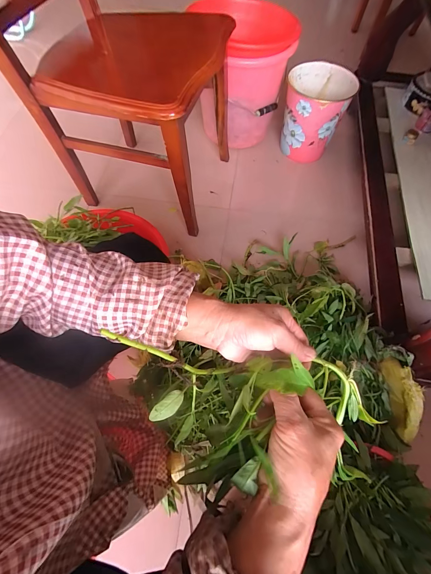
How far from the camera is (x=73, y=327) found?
282 mm

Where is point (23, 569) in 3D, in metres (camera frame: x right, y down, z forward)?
(-0.118, 0.175, 0.169)

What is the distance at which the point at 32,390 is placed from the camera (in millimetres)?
308

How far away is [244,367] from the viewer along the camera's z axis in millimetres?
297

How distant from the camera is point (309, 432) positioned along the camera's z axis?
0.736 feet

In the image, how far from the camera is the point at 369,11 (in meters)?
1.40

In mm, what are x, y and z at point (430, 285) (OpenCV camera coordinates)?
(549, -3, 690)

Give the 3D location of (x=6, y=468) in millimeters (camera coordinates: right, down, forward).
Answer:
(-166, 144, 218)

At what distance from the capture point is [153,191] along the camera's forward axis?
3.109ft

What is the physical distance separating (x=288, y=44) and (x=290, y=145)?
0.29m

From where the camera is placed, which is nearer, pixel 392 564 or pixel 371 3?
pixel 392 564

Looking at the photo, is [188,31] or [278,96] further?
[278,96]

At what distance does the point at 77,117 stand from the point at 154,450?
46.69 inches

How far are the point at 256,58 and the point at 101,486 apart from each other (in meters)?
1.07

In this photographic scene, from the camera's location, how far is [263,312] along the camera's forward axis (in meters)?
0.28

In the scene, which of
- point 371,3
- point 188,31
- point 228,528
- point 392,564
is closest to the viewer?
point 228,528

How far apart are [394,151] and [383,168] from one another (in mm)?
76

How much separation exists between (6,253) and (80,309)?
7.7 cm

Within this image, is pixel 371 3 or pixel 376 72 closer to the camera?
pixel 376 72

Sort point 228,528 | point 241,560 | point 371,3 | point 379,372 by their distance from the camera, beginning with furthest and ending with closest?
point 371,3 → point 379,372 → point 228,528 → point 241,560

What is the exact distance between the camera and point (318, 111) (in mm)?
869

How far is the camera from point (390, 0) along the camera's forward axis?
1.11m

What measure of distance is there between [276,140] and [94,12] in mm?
674
